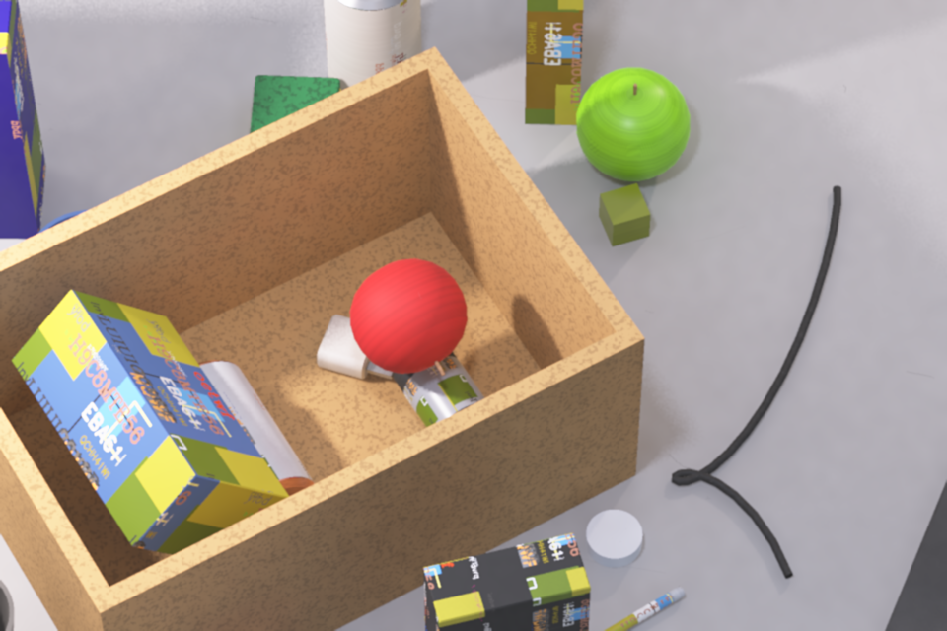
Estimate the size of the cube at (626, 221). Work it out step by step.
True size ~ 3.7 cm
Endpoints: (617, 189), (632, 241)
Size in the image = sqrt((632 - 617)**2 + (241 - 189)**2) = 54 px
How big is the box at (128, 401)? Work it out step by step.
True size ~ 17.9 cm
Endpoints: (60, 302), (217, 531)
Size in the image = sqrt((217 - 60)**2 + (531 - 302)**2) = 278 px
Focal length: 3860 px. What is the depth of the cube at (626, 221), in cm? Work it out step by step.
Depth = focal length * true size / size in the image = 3860 * 3.7 / 54 = 264.5 cm
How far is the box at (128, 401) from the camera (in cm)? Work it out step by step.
Depth = focal length * true size / size in the image = 3860 * 17.9 / 278 = 248.5 cm
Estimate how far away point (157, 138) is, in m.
2.684
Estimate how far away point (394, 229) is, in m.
2.638
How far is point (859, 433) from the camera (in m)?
2.555
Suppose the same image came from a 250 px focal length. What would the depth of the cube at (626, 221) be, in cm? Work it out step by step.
Depth = focal length * true size / size in the image = 250 * 3.7 / 54 = 17.1 cm
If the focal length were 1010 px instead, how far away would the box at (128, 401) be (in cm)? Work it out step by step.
Depth = focal length * true size / size in the image = 1010 * 17.9 / 278 = 65.0 cm
